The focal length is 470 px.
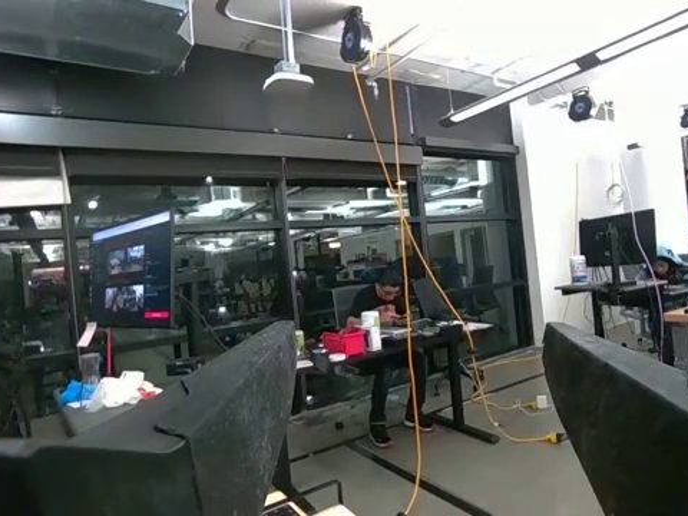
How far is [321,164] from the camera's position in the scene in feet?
14.31

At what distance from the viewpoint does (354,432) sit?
355.4 cm

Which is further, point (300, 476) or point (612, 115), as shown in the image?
point (612, 115)

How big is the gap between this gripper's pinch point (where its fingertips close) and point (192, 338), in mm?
1761

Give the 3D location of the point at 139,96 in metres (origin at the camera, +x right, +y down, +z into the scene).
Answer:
(-1.483, -1.180, 3.514)

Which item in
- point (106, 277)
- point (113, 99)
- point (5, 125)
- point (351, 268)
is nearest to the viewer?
point (106, 277)

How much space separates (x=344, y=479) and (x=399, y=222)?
9.009 ft

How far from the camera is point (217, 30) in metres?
3.61

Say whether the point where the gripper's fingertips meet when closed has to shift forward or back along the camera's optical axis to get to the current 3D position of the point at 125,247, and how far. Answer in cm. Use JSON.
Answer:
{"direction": "forward", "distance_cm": 132.3}

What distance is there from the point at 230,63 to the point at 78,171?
1422 millimetres

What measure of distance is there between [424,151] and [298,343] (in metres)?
3.01

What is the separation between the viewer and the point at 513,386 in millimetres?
4250

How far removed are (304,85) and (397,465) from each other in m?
2.37

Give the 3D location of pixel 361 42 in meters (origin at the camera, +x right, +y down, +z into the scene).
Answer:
(0.142, -1.620, 3.475)

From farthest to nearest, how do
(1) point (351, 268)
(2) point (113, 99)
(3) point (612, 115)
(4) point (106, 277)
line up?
(3) point (612, 115) > (1) point (351, 268) > (2) point (113, 99) > (4) point (106, 277)

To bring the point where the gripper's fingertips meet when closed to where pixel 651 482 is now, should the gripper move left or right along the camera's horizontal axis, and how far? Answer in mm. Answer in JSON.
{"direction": "right", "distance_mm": 27}

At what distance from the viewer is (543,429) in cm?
321.9

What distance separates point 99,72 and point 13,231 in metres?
1.24

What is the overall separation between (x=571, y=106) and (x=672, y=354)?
11.768ft

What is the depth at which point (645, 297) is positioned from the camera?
290.0cm

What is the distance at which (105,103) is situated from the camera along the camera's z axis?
11.187 ft

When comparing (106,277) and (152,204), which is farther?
(152,204)

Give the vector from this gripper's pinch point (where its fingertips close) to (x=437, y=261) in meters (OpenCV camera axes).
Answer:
(1.041, 0.021, 5.027)

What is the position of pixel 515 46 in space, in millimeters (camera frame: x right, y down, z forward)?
(1556, -1918, 4070)

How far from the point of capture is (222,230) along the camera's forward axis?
406.7 cm

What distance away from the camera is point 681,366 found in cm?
251.8

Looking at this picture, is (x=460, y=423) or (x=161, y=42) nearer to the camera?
(x=161, y=42)
